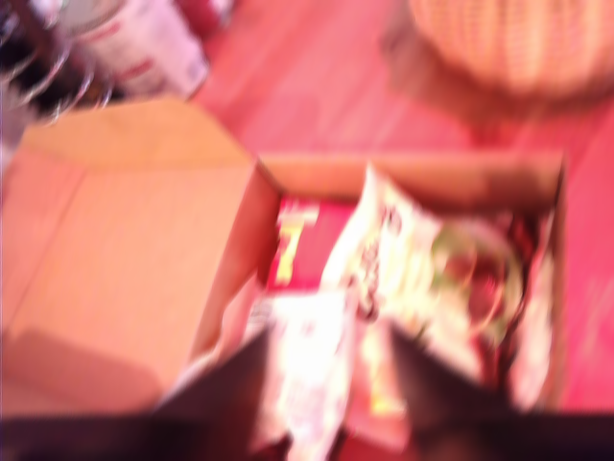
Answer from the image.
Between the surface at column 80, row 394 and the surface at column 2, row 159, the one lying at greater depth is the surface at column 2, row 159.
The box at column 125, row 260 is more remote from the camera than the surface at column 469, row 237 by 7.2 centimeters.
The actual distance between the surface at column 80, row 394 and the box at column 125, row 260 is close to 9.5 centimeters.
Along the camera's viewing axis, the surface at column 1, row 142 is 42.4 centimeters out.
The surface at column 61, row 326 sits 32.5 centimeters from the camera.
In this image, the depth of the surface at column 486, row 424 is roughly 6.3 centimeters.
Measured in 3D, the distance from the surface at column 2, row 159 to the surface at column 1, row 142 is 1.8 centimeters.
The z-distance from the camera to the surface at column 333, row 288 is 26.7 centimeters.
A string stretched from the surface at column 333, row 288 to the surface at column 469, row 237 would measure 8.6 centimeters.
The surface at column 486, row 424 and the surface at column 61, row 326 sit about 34.0 centimeters from each other.
